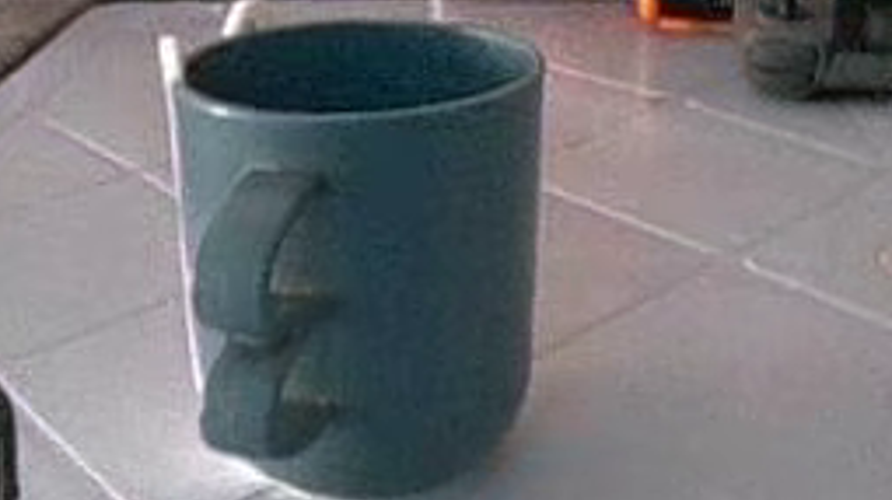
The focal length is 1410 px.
### The mug: how wide? [centimetres] Tell me briefly.
6.9 cm or so.

### camera to the mug distance pls
[centimetres] Tell me briefly.
Approximately 26.4 cm.

### What size is the mug along its longest edge? [centimetres] Tell me briefly.
around 10.9 cm

